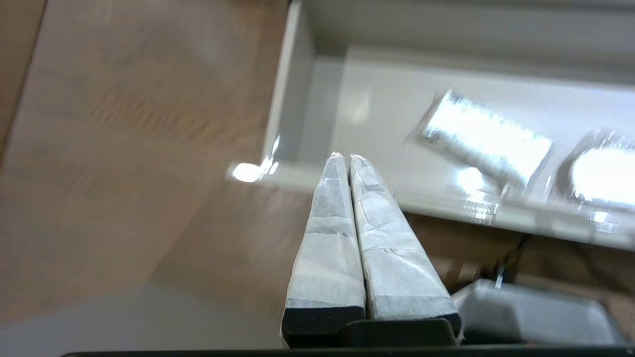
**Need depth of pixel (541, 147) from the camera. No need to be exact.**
0.53 meters

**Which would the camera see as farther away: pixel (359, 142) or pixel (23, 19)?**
Pixel (23, 19)

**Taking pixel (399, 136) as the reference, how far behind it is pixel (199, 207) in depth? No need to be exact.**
0.49 meters

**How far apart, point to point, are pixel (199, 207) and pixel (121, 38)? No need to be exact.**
0.74 meters

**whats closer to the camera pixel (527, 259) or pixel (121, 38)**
Pixel (527, 259)

